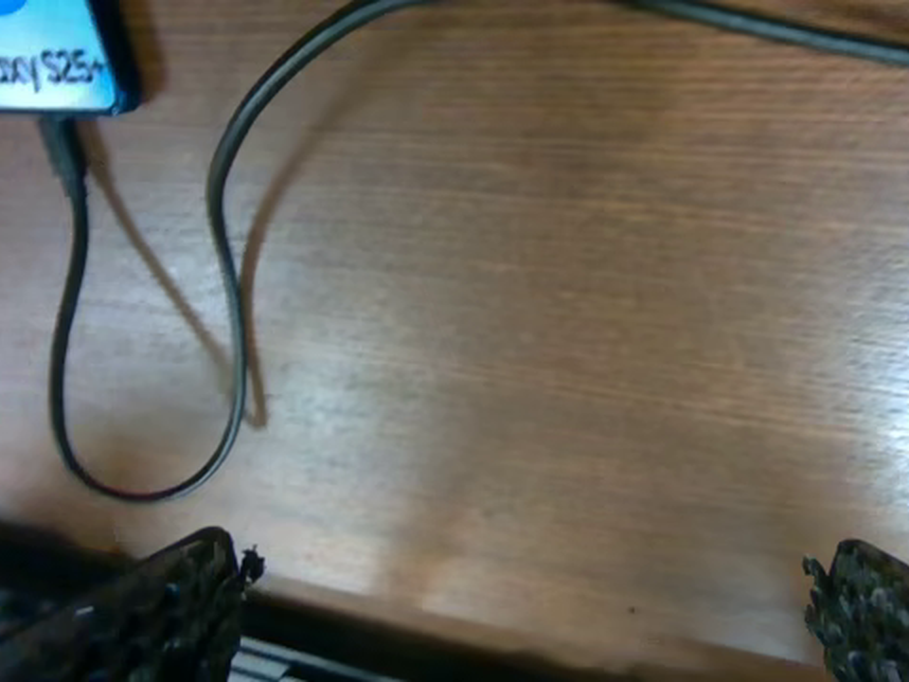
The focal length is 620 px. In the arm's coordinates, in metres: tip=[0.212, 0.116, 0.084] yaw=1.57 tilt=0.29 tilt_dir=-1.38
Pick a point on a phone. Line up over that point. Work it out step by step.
Phone: pixel (36, 53)
Going straight down, the gripper lands at: (632, 315)
Offset right in the image ≈ -0.182 m
Offset up in the image ≈ 0.066 m
Image right, in the arm's axes = (cos(yaw), sin(yaw)) = (cos(1.57), sin(1.57)) = (0.001, 1.000)
Image up, in the arm's axes = (-sin(yaw), cos(yaw)) = (-1.000, 0.001)
Move = offset right × image right + offset up × image up = -0.182 × (0.001, 1.000) + 0.066 × (-1.000, 0.001) = (-0.066, -0.182) m
Target = tip + move = (0.212, 0.116) + (-0.066, -0.182) = (0.146, -0.066) m
Length of the move = √((-0.066)² + (-0.182)²) = 0.194 m
Lined up before the move (within 0.02 m)? 0.194 ≥ 0.02, so no
